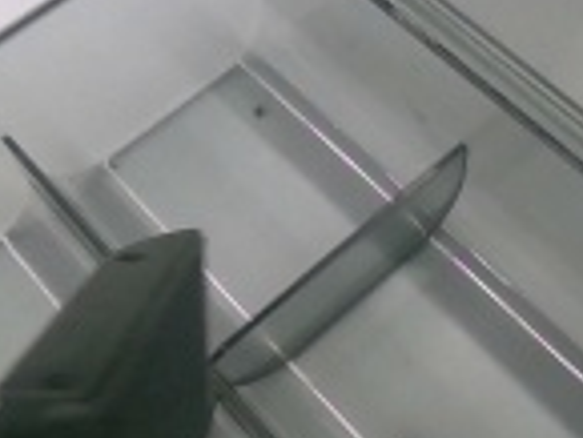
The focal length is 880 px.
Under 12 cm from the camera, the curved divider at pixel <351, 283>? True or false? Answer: False.
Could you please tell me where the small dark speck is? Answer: The small dark speck is on the pale, flat surface inside the container.
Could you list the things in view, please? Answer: In view are a pale container, a translucent curved divider, a small dark speck and a dark gripper finger.
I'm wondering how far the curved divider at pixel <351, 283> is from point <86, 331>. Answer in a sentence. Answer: I'd say 8.9 cm.
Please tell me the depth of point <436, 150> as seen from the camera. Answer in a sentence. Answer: I'd estimate 18.2 cm.
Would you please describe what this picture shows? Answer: A dark gripper finger reaches into a pale, mostly empty container that looks like a drawer or bin, with a translucent grey curved divider standing across it.
